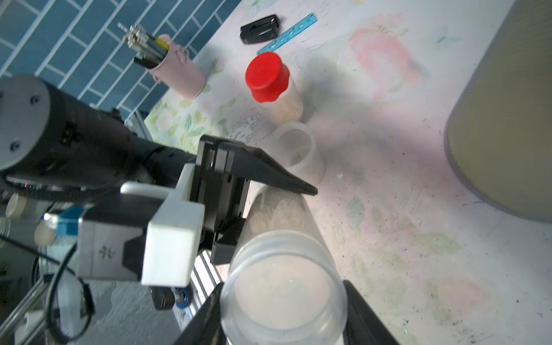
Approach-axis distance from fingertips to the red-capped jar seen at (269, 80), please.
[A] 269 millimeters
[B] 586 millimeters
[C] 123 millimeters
A
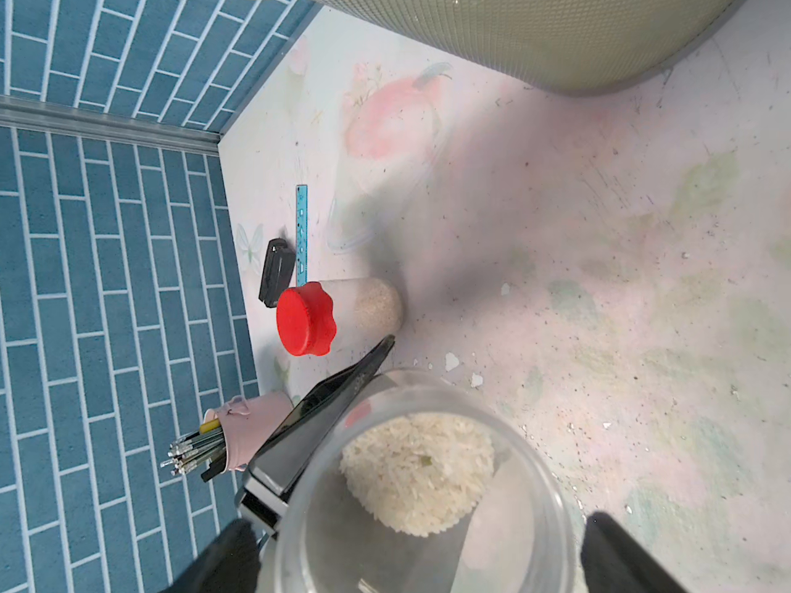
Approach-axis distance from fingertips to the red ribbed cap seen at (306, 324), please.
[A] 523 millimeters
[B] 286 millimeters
B
